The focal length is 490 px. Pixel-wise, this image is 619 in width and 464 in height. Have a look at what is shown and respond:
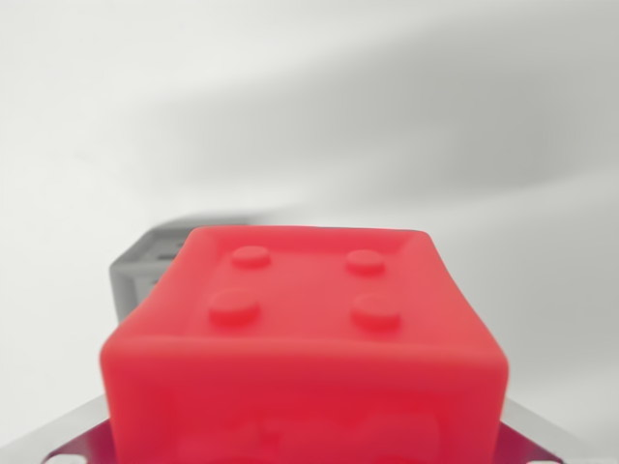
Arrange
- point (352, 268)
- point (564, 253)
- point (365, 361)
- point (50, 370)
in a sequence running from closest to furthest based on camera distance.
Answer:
point (365, 361) → point (352, 268) → point (564, 253) → point (50, 370)

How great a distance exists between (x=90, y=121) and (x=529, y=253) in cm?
23.9

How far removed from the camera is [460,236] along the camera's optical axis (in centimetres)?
26.4

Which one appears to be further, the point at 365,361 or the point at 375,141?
the point at 375,141

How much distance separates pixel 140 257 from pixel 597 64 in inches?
9.29

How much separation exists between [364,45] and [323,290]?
186mm

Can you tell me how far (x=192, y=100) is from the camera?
0.244 metres

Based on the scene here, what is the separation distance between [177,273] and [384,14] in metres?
0.193

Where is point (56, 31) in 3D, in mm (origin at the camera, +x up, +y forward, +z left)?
(97, 235, 124)

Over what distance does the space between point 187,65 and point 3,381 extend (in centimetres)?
21.5

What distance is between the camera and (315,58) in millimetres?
239

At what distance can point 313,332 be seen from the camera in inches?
2.77

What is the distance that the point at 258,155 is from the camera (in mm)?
252

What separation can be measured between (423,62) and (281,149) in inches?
3.19

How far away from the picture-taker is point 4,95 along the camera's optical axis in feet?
0.800

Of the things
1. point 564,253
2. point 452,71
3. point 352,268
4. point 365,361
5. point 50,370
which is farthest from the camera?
point 50,370

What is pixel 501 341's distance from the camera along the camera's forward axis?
282 millimetres

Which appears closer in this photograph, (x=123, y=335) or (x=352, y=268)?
(x=123, y=335)

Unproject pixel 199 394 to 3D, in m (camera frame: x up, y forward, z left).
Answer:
(-0.022, 0.068, 0.016)

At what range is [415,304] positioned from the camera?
0.079 m

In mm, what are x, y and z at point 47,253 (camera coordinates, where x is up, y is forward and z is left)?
(-11, 268, 146)

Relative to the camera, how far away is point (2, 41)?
0.237m

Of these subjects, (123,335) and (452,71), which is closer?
(123,335)
